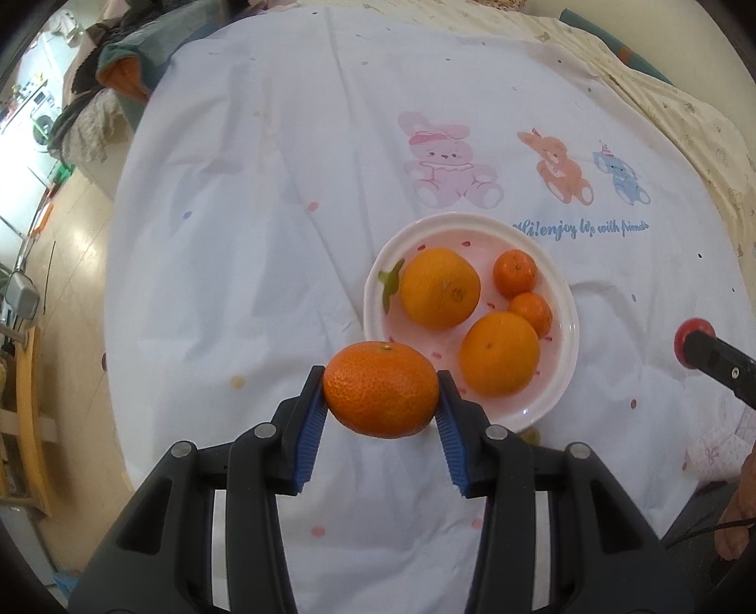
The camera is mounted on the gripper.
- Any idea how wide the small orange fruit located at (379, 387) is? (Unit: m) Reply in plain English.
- Side to side, the width of the small orange fruit located at (379, 387) is about 0.042 m.
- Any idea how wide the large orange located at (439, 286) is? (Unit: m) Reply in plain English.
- Side to side, the width of the large orange located at (439, 286) is about 0.060 m.
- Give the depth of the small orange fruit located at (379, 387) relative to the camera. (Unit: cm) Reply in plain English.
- The small orange fruit located at (379, 387) lies at roughly 9.3 cm from the camera.
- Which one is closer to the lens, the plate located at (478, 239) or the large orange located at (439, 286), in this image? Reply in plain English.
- In the depth comparison of the plate located at (478, 239) and the large orange located at (439, 286), the closer one is the large orange.
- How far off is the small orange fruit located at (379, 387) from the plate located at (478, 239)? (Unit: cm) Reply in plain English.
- From the plate located at (478, 239) to the small orange fruit located at (379, 387) it is 22.0 cm.
